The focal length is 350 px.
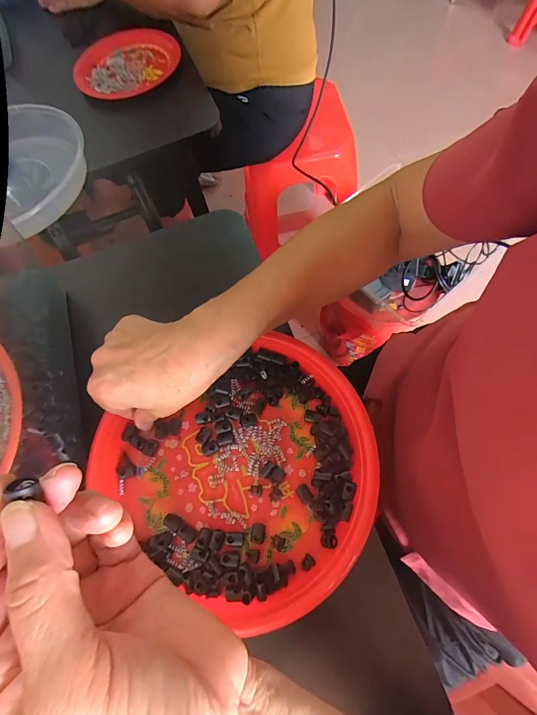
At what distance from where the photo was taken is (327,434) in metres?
0.312

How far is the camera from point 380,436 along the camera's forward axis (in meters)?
0.404

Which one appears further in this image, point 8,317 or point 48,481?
point 8,317

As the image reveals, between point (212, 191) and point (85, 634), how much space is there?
59.98 inches

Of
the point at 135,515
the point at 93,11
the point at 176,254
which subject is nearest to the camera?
the point at 135,515

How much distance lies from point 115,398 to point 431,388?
26.7 centimetres

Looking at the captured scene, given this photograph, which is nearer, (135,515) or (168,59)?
(135,515)

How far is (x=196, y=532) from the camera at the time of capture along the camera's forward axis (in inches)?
11.67

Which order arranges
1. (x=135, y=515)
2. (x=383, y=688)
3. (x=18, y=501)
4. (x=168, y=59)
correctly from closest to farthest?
(x=18, y=501), (x=383, y=688), (x=135, y=515), (x=168, y=59)

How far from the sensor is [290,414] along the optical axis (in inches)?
12.88

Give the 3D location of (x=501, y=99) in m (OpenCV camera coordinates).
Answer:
(1.404, -1.559, 2.112)

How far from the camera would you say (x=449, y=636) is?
15.75 inches

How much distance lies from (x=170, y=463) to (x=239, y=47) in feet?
2.419

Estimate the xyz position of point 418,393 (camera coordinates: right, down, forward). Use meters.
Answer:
(0.146, 0.035, 0.340)

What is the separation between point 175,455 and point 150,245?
9.92 inches

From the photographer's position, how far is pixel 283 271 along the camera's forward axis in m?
0.276

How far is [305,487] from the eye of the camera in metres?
0.301

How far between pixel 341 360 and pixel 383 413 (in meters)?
0.685

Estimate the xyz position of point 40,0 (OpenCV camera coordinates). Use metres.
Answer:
(-0.419, -0.658, 0.645)

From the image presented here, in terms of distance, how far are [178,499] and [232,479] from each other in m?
0.050

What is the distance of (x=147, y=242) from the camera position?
1.382 ft

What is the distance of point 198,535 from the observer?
0.293m

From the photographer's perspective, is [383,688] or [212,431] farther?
[212,431]
